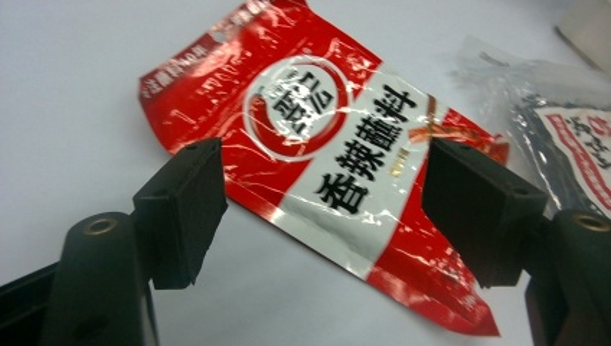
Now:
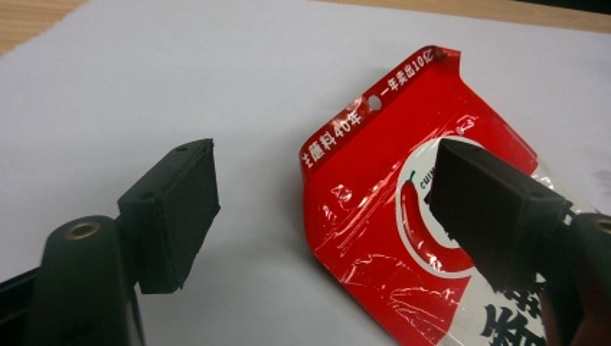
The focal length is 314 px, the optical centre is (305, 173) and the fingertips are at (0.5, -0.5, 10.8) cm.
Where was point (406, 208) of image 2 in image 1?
[254, 114]
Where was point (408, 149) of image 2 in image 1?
[257, 71]
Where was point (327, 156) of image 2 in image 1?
[175, 81]
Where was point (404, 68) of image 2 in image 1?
[247, 6]
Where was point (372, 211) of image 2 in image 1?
[221, 120]
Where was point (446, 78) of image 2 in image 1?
[292, 10]
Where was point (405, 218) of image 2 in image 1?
[253, 122]
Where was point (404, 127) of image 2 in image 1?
[251, 54]
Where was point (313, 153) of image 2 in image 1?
[161, 80]
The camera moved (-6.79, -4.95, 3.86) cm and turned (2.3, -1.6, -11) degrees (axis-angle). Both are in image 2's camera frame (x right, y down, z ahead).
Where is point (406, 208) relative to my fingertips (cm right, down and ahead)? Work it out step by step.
Same point in image 1: (254, 114)
Lens distortion: small
Without the rotation = (254, 114) rotated by (-2.3, 1.6, 11) degrees = (274, 119)
Shift in x = 274 − 406 = -132 px
Pixels from centre = 274 − 305 = -31 px
Depth = (focal length × move right − pixels from centre × move ahead) / shift = (314 × (-6.79) − (-31) × 3.86) / (-132) = (-2132.06 − (-119.66)) / (-132) = -2012.4 / (-132) = 15.2 cm
Right of the camera = (x − centre x) × depth / focal length = (406 − 305) × 15.2 / 314 = 4.9 cm
Down from the camera = (y − centre y) × depth / focal length = (208 − 173) × 15.2 / 314 = 1.7 cm
From the fingertips = (right, down, depth) − fingertips = (4.9, 1.7, 15.2) − (0.5, -0.5, 10.8) = (4.4, 2.2, 4.4) cm
If I closed now, would that point be between the fingertips? no
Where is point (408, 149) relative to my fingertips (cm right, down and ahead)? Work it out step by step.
Same point in image 1: (257, 71)
Lens distortion: small
Without the rotation = (257, 71) rotated by (-2.3, 1.6, 11) degrees = (285, 79)
Shift in x = 285 − 408 = -123 px
Pixels from centre = 285 − 305 = -20 px
Depth = (focal length × move right − pixels from centre × move ahead) / shift = (314 × (-6.79) − (-20) × 3.86) / (-123) = (-2132.06 − (-77.2)) / (-123) = -2054.86 / (-123) = 16.7 cm
Right of the camera = (x − centre x) × depth / focal length = (408 − 305) × 16.7 / 314 = 5.5 cm
Down from the camera = (y − centre y) × depth / focal length = (149 − 173) × 16.7 / 314 = -1.3 cm
From the fingertips = (right, down, depth) − fingertips = (5.5, -1.3, 16.7) − (0.5, -0.5, 10.8) = (5.0, -0.8, 5.9) cm
If I closed now, would that point be between the fingertips? no
